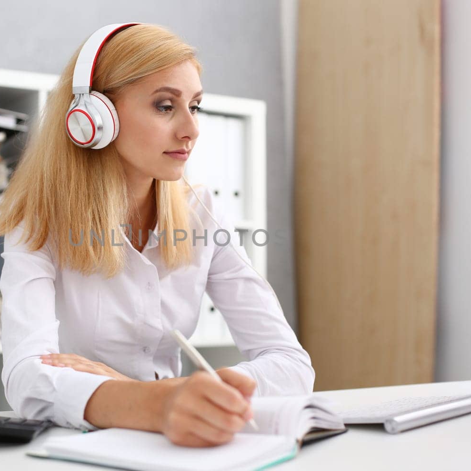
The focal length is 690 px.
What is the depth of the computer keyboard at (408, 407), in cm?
84.4
